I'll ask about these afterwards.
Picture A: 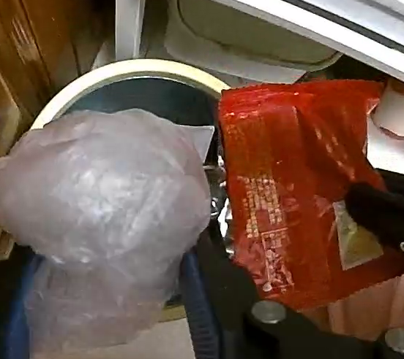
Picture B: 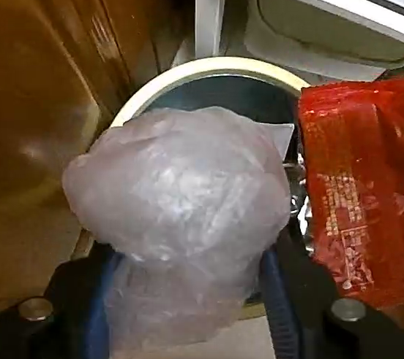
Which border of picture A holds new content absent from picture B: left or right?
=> Right
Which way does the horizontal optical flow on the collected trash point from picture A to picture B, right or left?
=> Right
